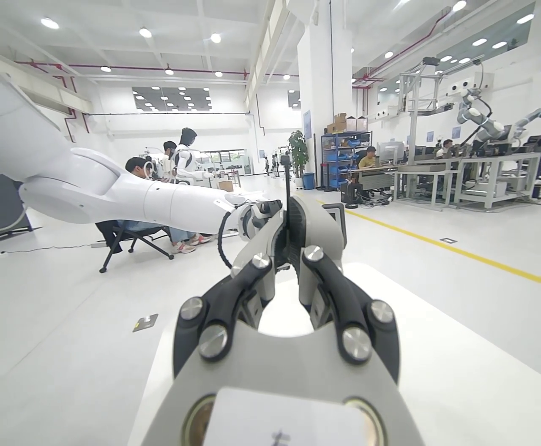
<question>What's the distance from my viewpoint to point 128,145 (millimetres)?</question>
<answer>6300 millimetres</answer>
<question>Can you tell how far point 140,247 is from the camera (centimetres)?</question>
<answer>265.7 centimetres</answer>
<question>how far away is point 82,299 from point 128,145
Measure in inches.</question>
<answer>255.6 inches</answer>
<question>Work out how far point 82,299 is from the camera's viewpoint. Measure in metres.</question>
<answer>1.669 metres</answer>
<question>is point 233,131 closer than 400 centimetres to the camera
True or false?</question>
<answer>false</answer>
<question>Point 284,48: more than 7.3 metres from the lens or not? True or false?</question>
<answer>false</answer>
